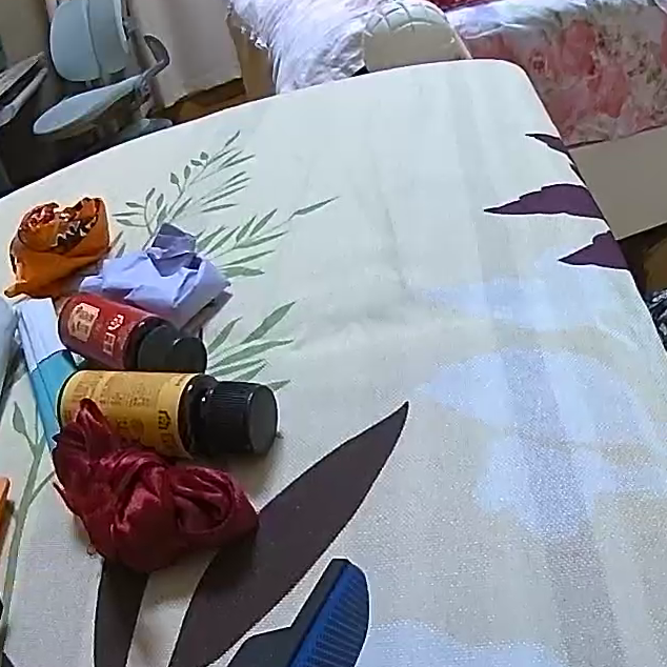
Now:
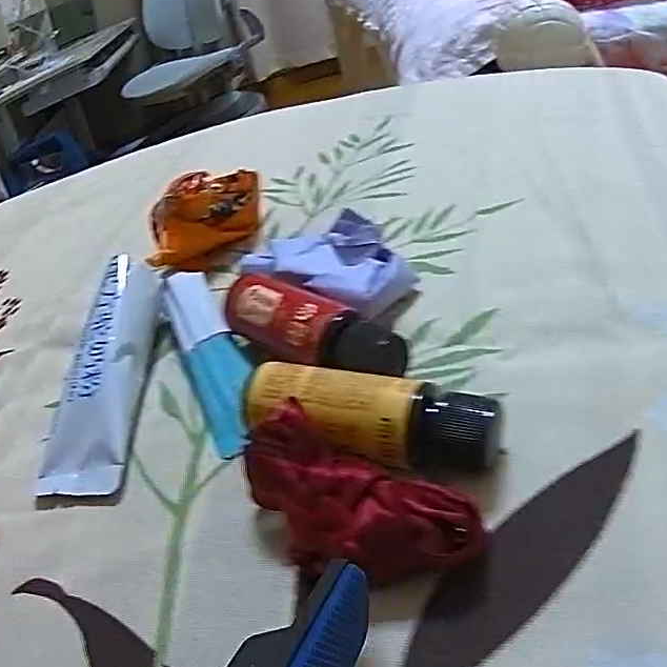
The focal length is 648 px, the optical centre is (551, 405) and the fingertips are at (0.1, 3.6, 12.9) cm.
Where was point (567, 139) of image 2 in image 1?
[396, 135]
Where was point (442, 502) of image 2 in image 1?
[206, 484]
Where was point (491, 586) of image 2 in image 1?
[256, 563]
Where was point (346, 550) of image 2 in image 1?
[122, 535]
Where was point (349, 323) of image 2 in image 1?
[151, 329]
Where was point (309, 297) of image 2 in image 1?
[121, 308]
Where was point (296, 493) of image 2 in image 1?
[86, 487]
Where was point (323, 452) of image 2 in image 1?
[113, 448]
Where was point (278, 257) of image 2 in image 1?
[106, 275]
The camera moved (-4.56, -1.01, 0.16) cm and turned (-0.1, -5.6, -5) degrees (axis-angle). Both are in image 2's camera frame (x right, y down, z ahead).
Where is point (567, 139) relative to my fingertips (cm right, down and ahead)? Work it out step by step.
Same point in image 1: (396, 135)
Lens distortion: too large to triangulate
Depth by eye ≈ 31.0 cm
Right of the camera ≈ 0.8 cm
Down from the camera ≈ -13.6 cm
Offset = (right, down, depth) - fingertips = (0.8, -13.6, 31.0) - (0.1, 3.6, 12.9) = (0.7, -17.2, 18.1) cm
Between the fingers? no
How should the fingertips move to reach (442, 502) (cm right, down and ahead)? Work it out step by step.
Same point in image 1: (206, 484)
Lens distortion: too large to triangulate
Depth by eye ≈ 14.3 cm
Right of the camera = (x - centre x) · depth / focal length = (442 - 551) · 14.3 / 648 = -2.4 cm
Down from the camera = (y - centre y) · depth / focal length = (502 - 405) · 14.3 / 648 = 2.1 cm
Offset = (right, down, depth) - fingertips = (-2.4, 2.1, 14.3) - (0.1, 3.6, 12.9) = (-2.5, -1.5, 1.4) cm
Between the fingers? no
